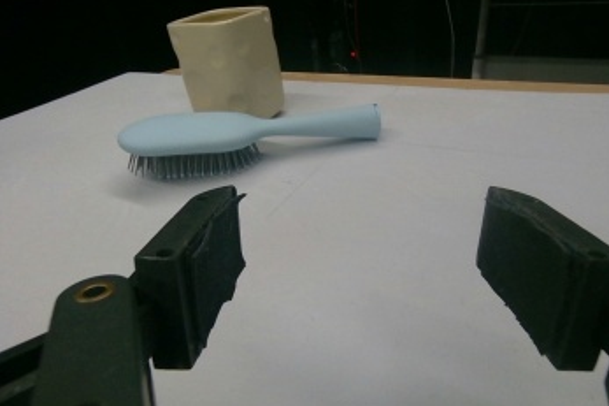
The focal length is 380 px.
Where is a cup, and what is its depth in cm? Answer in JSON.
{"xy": [222, 41], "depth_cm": 33.7}
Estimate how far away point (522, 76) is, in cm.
154.3
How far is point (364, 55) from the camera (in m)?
1.924
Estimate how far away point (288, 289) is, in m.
0.209
